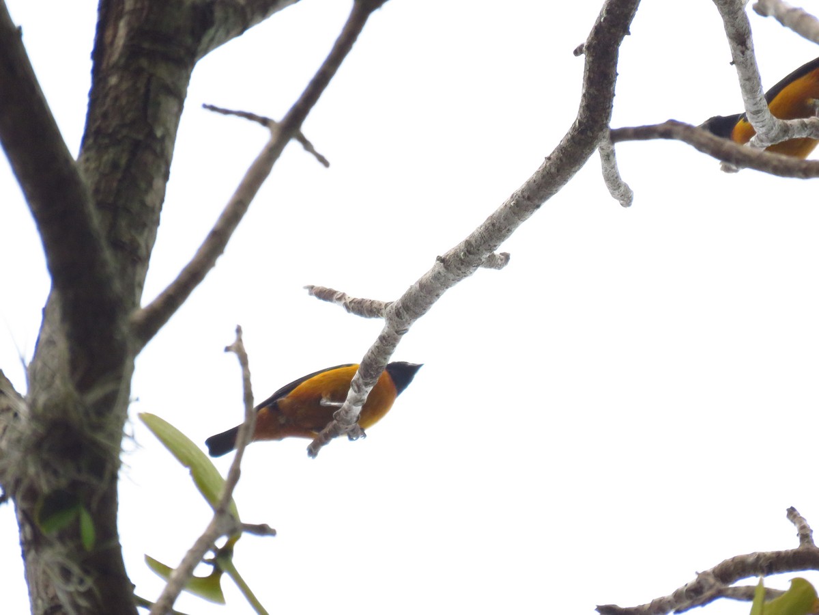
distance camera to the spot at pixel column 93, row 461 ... 48 cm
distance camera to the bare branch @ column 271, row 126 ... 51 cm
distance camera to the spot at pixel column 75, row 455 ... 48 cm
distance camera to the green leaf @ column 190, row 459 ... 55 cm
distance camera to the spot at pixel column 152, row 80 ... 54 cm
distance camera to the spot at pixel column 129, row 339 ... 48 cm
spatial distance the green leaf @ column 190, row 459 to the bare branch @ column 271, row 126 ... 16 cm
